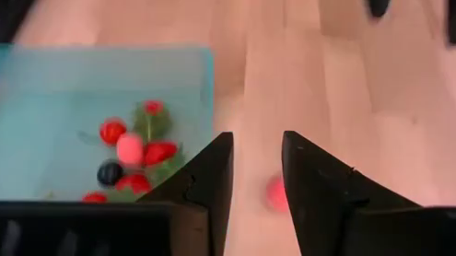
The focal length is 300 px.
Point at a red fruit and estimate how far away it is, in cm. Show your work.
Pixel: (113, 128)
Edges: (103, 139), (122, 121)
Apparent size = sqrt((122 - 103)**2 + (139 - 121)**2) = 26 px
Actual size ~ 2.5 cm
Distance = focal length * actual size / apparent size = 300 * 2.5 / 26 = 28.8 cm
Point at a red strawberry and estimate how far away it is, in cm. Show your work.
Pixel: (134, 181)
Edges: (117, 183), (148, 183)
Apparent size = 148 - 117 = 31 px
Actual size ~ 2.8 cm
Distance = focal length * actual size / apparent size = 300 * 2.8 / 31 = 27.1 cm
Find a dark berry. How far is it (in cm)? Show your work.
Pixel: (110, 174)
Edges: (100, 183), (119, 164)
Apparent size = sqrt((119 - 100)**2 + (183 - 164)**2) = 27 px
Actual size ~ 2.3 cm
Distance = focal length * actual size / apparent size = 300 * 2.3 / 27 = 25.6 cm
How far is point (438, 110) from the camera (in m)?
0.323
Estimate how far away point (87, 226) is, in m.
0.035
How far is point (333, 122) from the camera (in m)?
0.316
